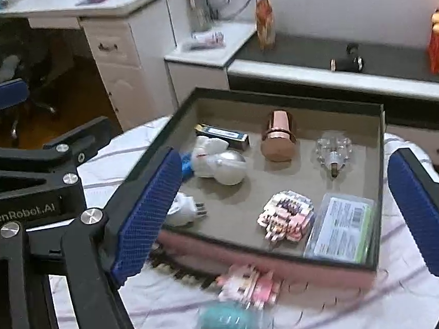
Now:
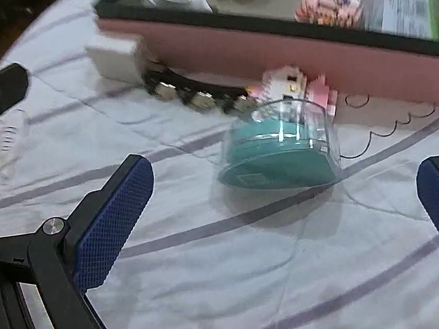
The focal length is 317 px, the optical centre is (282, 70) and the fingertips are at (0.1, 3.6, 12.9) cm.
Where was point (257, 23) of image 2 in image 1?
[223, 243]
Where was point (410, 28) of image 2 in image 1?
[341, 241]
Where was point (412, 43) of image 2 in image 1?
[330, 263]
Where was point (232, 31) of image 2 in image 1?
[205, 243]
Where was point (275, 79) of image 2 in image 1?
[234, 276]
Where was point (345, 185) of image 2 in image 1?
out of view
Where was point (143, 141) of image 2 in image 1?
[147, 300]
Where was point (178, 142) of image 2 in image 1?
[171, 305]
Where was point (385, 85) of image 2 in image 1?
[320, 279]
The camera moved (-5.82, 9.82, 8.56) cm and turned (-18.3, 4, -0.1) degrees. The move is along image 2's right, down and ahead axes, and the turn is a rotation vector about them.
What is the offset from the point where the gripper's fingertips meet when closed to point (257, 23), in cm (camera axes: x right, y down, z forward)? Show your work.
Match in image 1: (223, 243)
Lens distortion: too large to triangulate
Depth by eye ~ 19.5 cm
Right of the camera = (x - centre x) * depth / focal length = (257 - 282) * 19.5 / 317 = -1.5 cm
Down from the camera = (y - centre y) * depth / focal length = (23 - 70) * 19.5 / 317 = -2.9 cm
From the fingertips = (right, down, depth) - fingertips = (-1.5, -2.9, 19.5) - (0.1, 3.6, 12.9) = (-1.6, -6.5, 6.6) cm
Would the fingertips close on that exact spot? no
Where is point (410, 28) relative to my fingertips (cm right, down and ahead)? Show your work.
Match in image 1: (341, 241)
Lens distortion: large, but it mostly cancels out here
With the camera's turn undone = (341, 241) rotated by (18.3, -4, 0.1) degrees = (313, 125)
Disparity in x = 313 - 410 = -97 px
Pixels from centre = 313 - 282 = 31 px
Depth = (focal length * move right - pixels from centre * move ahead) / disparity = (317 * (-5.82) - 31 * 8.56) / (-97) = (-1844.94 - 265.36) / (-97) = -2110.3 / (-97) = 21.8 cm
Right of the camera ~ 9.4 cm
Down from the camera ~ -3.0 cm
From the fingertips = (right, down, depth) - fingertips = (9.4, -3.0, 21.8) - (0.1, 3.6, 12.9) = (9.3, -6.6, 8.9) cm
Would the fingertips close on that exact spot? no
